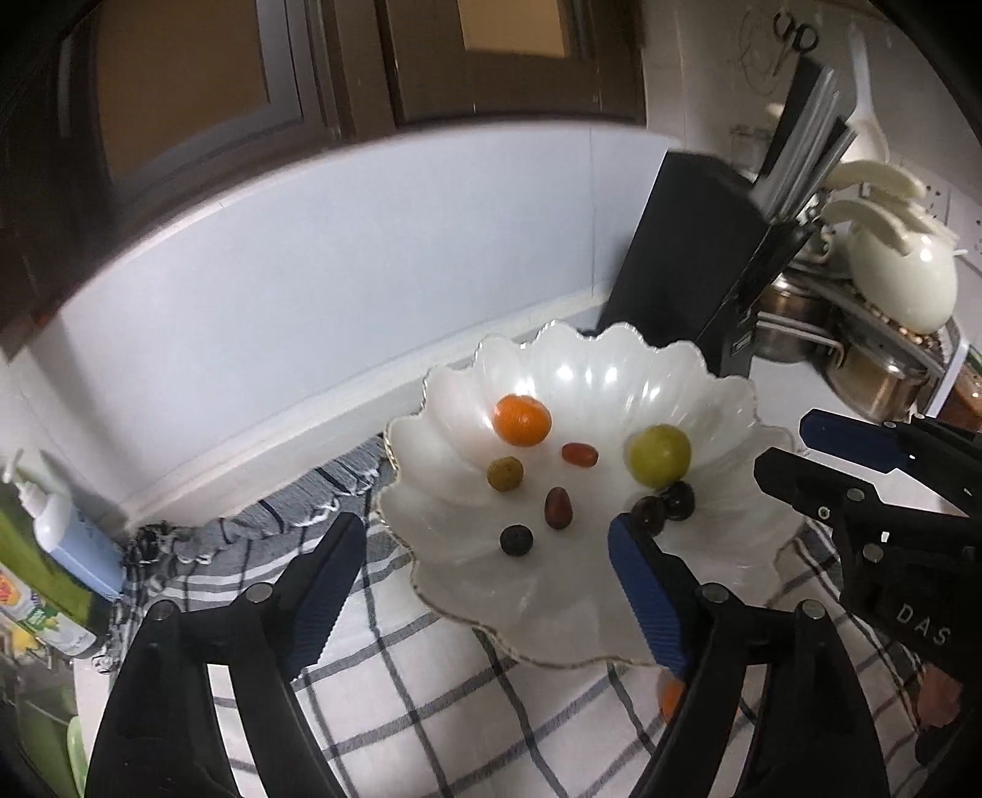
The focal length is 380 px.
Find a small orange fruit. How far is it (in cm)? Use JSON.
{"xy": [523, 422], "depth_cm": 29.6}
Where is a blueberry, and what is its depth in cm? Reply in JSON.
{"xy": [680, 499], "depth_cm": 23.4}
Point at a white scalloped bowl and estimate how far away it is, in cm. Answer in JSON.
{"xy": [553, 605], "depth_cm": 21.0}
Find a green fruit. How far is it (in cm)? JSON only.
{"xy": [660, 453], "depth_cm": 24.8}
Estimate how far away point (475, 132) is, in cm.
25.1
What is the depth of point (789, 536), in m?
0.16
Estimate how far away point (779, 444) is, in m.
0.21
